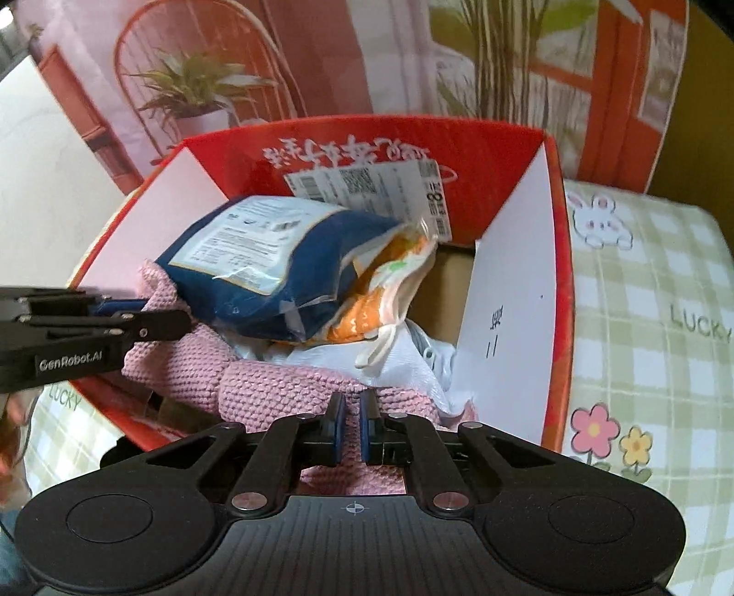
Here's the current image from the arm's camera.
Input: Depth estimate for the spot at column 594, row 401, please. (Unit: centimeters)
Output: 19.8cm
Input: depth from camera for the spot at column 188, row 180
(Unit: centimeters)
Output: 28.1cm
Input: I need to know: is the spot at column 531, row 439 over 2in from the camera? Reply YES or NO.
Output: YES
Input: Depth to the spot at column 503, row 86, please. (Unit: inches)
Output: 12.1in
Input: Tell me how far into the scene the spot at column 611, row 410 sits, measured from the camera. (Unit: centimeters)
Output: 19.1cm
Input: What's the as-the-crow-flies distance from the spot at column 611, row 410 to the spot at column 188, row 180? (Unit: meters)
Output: 0.409m
